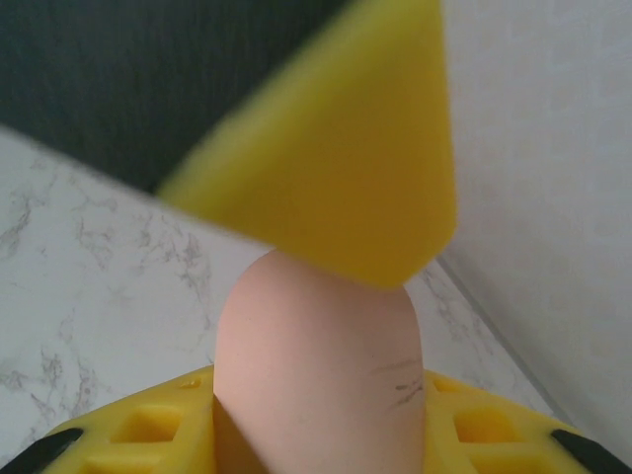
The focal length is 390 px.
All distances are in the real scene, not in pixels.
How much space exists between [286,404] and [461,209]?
1.793ft

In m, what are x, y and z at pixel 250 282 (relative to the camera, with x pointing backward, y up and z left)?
(-0.079, -0.009, 0.013)

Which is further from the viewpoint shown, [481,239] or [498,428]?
[481,239]

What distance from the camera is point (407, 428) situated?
6.5 centimetres

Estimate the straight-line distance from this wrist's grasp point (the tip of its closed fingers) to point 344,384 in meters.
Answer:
0.024

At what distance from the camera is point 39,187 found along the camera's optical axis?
0.463 meters

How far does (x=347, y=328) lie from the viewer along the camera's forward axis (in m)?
0.074

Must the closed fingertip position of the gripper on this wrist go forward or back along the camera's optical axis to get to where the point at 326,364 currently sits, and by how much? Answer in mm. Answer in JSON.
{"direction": "back", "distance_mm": 21}

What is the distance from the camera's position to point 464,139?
542 millimetres

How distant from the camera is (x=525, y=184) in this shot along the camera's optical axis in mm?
477

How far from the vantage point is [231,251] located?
19.10 inches

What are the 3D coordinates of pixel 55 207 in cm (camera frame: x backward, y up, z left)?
(-45.1, 3.8, 30.4)

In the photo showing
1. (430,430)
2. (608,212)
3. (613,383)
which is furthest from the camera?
(613,383)

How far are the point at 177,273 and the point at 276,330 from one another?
397 mm

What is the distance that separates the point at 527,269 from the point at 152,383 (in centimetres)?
45.3

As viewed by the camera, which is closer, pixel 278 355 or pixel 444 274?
pixel 278 355

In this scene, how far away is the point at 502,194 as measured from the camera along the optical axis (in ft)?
1.662

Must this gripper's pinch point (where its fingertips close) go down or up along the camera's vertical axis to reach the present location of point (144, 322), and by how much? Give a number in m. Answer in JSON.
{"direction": "down", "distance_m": 0.048}

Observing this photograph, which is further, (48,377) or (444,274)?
(444,274)

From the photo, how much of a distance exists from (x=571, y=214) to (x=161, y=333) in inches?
18.23

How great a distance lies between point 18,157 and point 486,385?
0.640 m

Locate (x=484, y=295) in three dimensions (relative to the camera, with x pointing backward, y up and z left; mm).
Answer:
(-559, -80, -242)

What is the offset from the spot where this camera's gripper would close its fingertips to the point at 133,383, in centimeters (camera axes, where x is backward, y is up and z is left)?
(-26.0, -9.5, 16.7)

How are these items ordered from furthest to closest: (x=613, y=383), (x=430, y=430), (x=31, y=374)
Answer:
(x=613, y=383) > (x=31, y=374) > (x=430, y=430)

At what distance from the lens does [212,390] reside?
0.254ft

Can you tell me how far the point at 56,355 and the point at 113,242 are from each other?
0.138 metres

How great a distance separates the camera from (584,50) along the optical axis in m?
0.399
